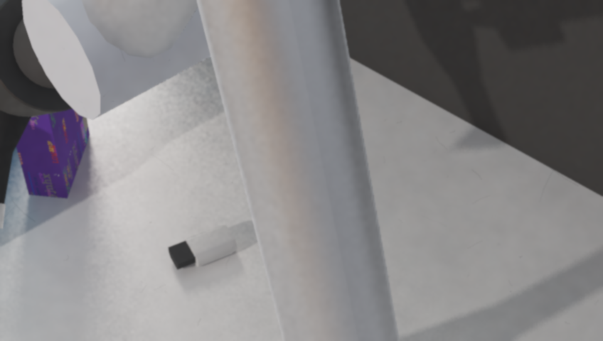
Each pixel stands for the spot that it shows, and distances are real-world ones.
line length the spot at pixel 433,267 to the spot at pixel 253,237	17cm
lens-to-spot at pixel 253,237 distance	111cm
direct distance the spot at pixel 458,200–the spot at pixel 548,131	11cm
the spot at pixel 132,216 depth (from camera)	113cm
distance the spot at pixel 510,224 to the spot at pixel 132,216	35cm
